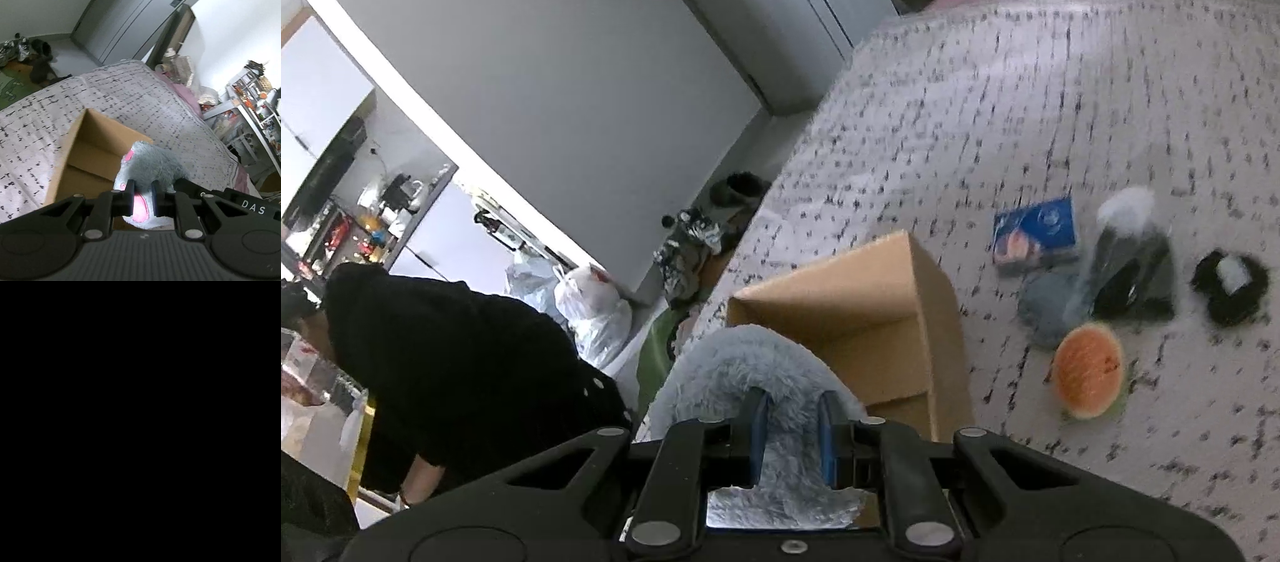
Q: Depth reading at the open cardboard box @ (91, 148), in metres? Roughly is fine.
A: Approximately 0.36 m
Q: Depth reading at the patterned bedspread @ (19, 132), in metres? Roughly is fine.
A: Approximately 0.27 m
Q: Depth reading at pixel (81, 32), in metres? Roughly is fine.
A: Approximately 1.35 m
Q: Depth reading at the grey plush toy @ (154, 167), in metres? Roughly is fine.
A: Approximately 0.16 m
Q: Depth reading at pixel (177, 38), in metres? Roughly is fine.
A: Approximately 1.03 m
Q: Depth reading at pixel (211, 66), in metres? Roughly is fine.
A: Approximately 1.12 m
